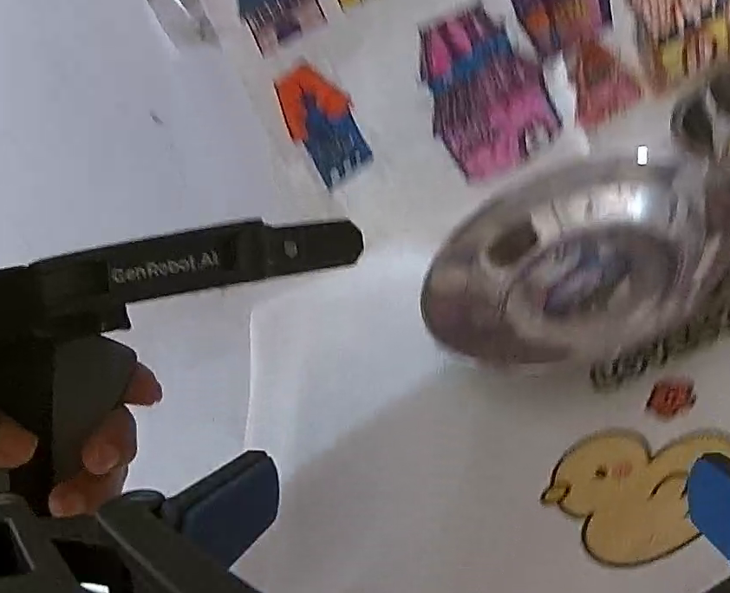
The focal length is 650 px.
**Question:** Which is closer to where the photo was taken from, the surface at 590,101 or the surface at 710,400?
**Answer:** surface at 710,400

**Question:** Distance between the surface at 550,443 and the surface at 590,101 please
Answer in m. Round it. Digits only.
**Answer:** 0.25

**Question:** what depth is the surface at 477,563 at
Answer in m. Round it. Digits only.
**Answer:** 0.22

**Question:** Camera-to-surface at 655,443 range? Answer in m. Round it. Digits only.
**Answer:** 0.22

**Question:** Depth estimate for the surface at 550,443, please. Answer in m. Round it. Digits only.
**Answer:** 0.24

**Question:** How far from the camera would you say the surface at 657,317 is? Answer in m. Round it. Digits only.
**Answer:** 0.26

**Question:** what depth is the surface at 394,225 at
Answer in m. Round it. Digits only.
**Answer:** 0.43

